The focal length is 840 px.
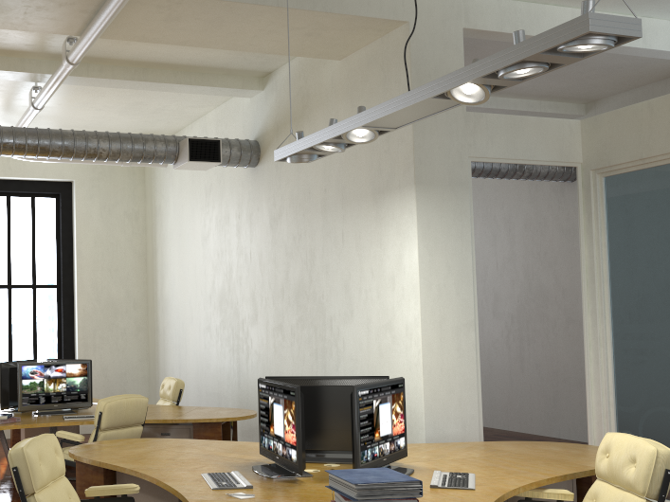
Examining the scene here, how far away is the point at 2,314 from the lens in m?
19.3

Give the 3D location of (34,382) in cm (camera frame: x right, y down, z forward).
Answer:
(-307, 136, 827)

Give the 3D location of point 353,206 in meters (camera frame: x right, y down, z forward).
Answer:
(0.16, -0.41, 8.05)

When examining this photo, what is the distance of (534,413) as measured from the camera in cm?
1273

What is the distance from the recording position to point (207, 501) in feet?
13.9

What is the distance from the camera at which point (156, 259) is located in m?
12.7

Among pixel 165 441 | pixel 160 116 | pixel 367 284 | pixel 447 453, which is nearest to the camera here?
pixel 447 453

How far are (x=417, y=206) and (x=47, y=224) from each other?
15.2 m

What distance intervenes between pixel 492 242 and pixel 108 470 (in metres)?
8.87

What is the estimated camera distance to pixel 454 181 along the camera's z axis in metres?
7.49

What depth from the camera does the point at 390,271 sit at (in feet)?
24.7

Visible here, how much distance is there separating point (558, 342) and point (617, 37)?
869 cm

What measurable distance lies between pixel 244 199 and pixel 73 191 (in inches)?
157

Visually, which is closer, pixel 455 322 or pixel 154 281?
pixel 455 322

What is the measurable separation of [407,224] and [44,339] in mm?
15062

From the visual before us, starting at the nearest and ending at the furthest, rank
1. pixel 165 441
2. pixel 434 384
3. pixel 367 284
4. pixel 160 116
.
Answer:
pixel 165 441
pixel 434 384
pixel 367 284
pixel 160 116

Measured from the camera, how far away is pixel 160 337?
12.6 m

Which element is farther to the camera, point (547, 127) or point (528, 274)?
point (528, 274)

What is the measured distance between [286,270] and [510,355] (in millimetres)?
5195

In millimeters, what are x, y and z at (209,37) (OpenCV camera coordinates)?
(-1076, -1854, 7301)

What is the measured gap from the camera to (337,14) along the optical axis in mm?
7061

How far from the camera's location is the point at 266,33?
735 cm

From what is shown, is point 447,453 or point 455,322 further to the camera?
point 455,322
